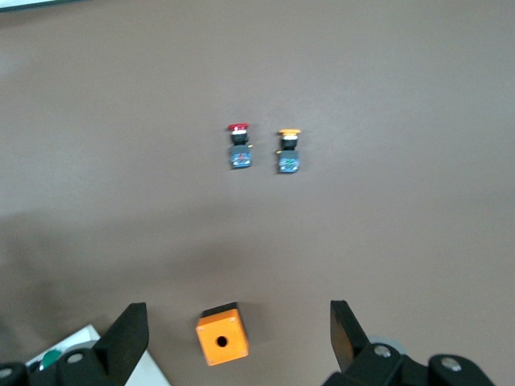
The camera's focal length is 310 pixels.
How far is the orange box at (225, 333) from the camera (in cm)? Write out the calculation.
Physical size ≈ 8.2 cm
Endpoints: (199, 341), (243, 328)
Apparent size = √((243 − 199)² + (341 − 328)²) = 46 px
Distance from the camera = focal length × physical size ÷ apparent size = 310 × 8.2 ÷ 46 = 55.3 cm
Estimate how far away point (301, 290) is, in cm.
61.0
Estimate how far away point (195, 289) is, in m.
0.608
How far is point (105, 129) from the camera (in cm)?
57.6
